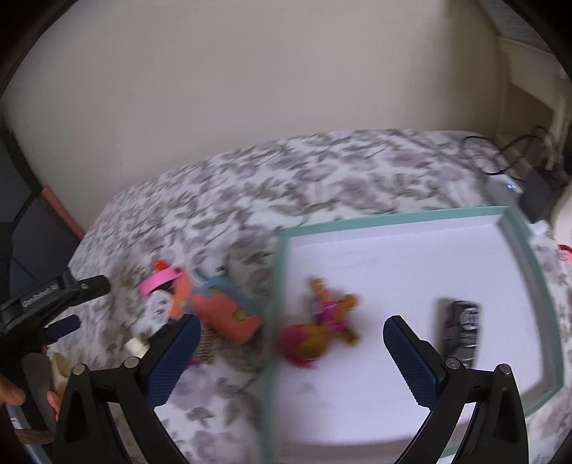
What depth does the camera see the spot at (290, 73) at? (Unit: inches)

about 13.6 in

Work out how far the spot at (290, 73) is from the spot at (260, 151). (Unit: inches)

about 7.5 in

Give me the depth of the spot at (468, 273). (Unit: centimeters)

about 17.3 cm

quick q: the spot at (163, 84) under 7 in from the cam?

no

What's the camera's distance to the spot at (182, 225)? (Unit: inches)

about 14.0 in

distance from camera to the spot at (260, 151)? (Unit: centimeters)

about 44.5 cm

